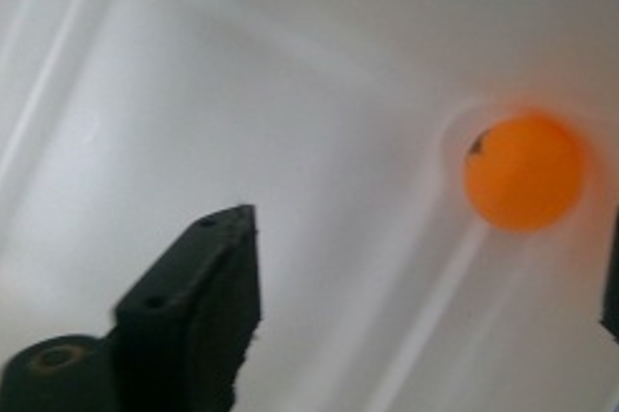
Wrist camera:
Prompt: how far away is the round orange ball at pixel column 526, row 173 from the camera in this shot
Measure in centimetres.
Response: 21.3 centimetres

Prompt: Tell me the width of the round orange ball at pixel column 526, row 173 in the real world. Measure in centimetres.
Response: 4.5 centimetres

